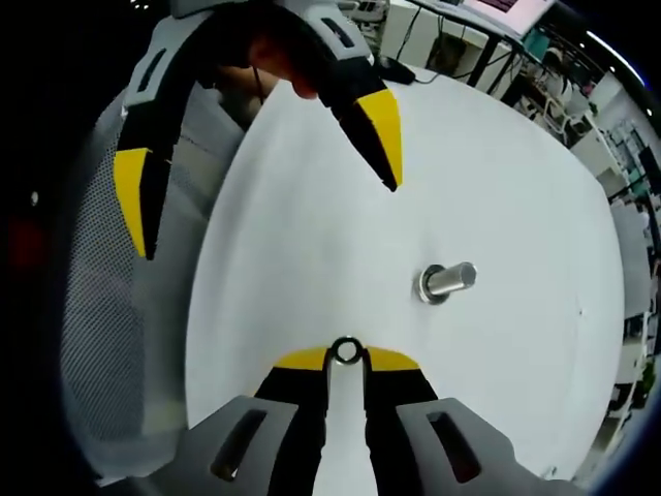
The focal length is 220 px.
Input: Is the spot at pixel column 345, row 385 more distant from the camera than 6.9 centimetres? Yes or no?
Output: Yes
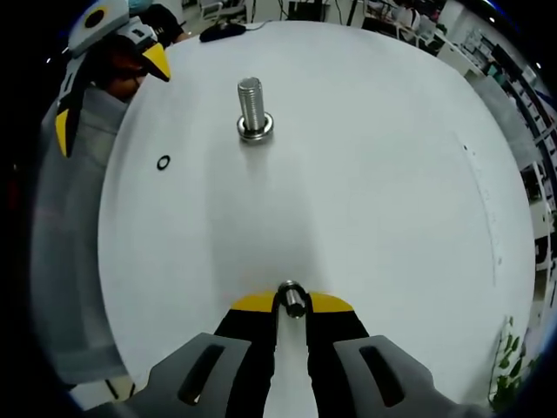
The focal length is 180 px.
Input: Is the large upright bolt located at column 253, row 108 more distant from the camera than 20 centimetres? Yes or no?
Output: No
